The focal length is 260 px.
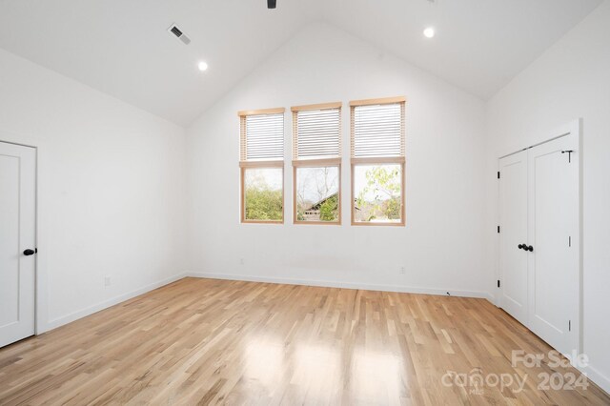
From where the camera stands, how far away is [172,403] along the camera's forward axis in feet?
6.43

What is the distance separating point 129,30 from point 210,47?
1208mm

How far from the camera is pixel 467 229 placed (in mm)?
4352

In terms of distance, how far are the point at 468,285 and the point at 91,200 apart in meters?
5.99

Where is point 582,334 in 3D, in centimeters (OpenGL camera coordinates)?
(256, -121, -240)

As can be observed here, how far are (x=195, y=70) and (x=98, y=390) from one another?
177 inches

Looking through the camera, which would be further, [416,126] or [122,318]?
[416,126]

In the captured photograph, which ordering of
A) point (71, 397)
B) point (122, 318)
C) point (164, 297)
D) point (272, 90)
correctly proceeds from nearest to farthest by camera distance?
1. point (71, 397)
2. point (122, 318)
3. point (164, 297)
4. point (272, 90)

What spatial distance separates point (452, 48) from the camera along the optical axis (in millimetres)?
3643

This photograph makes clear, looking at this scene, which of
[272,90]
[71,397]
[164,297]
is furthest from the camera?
[272,90]

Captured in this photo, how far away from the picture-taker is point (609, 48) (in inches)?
83.4

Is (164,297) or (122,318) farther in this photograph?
(164,297)

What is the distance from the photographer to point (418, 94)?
14.9 ft

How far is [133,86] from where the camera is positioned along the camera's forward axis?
13.5 ft

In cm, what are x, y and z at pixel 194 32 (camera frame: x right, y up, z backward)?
(-164, 253, -388)

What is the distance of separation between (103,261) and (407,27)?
5.67m

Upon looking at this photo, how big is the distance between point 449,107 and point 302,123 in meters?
2.59

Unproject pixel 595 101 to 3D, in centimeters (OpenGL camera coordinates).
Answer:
(251, 88, -226)

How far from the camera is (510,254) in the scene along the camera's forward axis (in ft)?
12.0

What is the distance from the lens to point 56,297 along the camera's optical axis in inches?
130

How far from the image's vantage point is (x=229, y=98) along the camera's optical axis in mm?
5395

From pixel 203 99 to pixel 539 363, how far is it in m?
6.22

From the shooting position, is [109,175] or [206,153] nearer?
[109,175]
